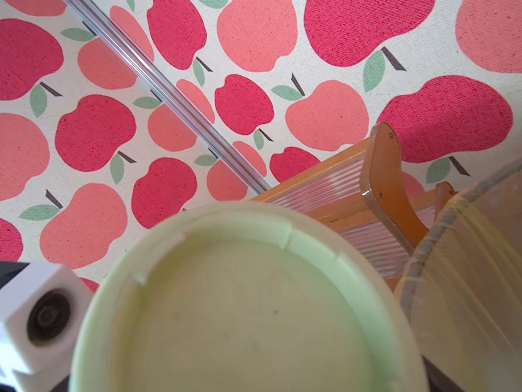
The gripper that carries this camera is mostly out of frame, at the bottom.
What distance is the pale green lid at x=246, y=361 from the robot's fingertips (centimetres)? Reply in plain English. My estimate: 2.6 cm.
